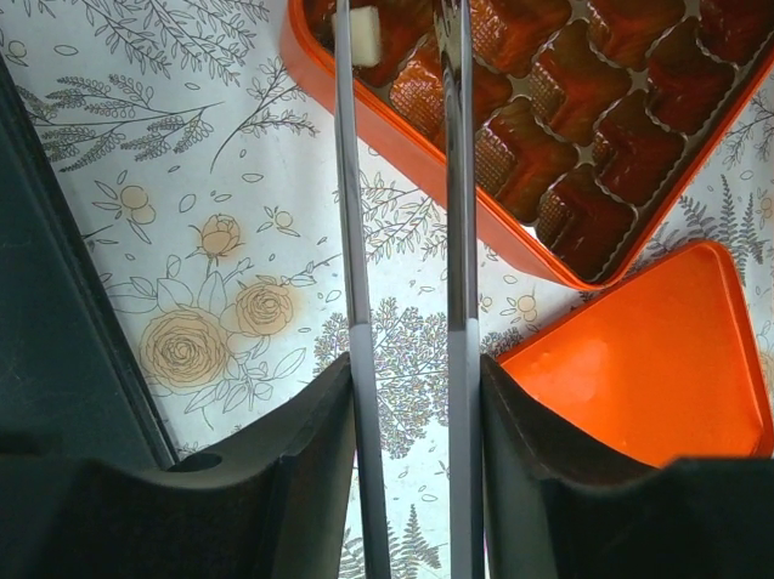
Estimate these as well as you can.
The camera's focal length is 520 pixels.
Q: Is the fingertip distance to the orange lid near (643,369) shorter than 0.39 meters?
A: yes
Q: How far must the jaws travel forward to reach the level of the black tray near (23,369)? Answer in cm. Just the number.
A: 4
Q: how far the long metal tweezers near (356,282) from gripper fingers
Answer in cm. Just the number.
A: 3
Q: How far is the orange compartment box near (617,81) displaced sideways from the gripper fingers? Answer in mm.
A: right by 90
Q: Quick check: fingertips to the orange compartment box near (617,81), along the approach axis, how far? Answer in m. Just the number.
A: 0.15
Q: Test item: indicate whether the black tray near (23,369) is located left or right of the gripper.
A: left
